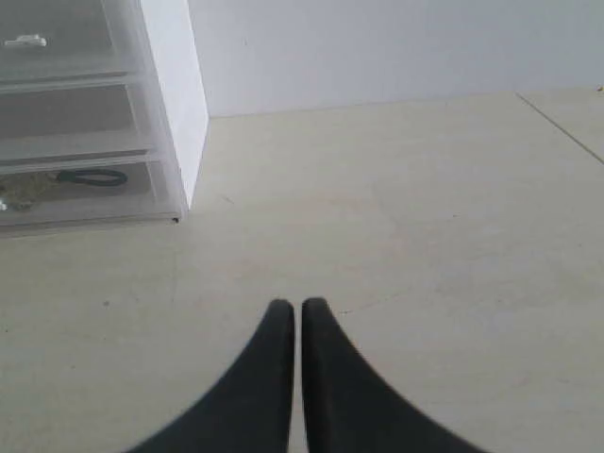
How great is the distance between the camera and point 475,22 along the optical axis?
2.046 ft

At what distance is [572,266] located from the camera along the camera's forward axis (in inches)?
15.03

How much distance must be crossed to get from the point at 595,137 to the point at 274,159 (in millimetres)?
388

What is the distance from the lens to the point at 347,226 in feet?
1.46

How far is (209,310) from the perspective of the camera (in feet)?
1.19

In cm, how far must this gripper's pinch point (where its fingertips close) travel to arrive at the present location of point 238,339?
23.1

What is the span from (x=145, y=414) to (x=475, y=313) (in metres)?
0.24

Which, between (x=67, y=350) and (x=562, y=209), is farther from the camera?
(x=562, y=209)

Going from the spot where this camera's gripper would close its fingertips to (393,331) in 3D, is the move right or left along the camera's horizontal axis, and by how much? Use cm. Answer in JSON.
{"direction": "right", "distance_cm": 6.7}

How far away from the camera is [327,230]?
438 mm

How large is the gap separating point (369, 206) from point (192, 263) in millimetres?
182

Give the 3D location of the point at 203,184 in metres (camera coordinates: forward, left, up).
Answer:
(0.522, 0.109, 0.026)

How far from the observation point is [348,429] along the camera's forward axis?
64mm

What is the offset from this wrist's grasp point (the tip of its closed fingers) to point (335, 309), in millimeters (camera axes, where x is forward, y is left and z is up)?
(236, -28, -46)

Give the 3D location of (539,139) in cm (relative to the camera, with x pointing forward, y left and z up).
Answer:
(56.7, -28.9, 8.3)

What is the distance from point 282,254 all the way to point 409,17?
38.6cm

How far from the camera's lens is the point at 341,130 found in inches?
24.29

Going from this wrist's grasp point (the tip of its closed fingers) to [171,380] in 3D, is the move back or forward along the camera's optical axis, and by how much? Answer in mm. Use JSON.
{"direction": "forward", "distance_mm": 193}

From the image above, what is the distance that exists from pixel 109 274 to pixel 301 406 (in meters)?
0.35

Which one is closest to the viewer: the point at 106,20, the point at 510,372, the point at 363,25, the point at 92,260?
the point at 510,372

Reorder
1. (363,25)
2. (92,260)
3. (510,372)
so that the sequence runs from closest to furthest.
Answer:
(510,372), (92,260), (363,25)

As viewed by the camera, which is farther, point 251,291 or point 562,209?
point 562,209

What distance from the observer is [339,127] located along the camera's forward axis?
62.5 cm

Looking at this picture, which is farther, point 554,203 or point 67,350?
point 554,203

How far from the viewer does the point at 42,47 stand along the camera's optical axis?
37.2 cm

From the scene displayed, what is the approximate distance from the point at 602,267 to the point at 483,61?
1.230 feet

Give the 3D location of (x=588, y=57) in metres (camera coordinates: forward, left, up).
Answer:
(0.666, -0.409, 0.214)
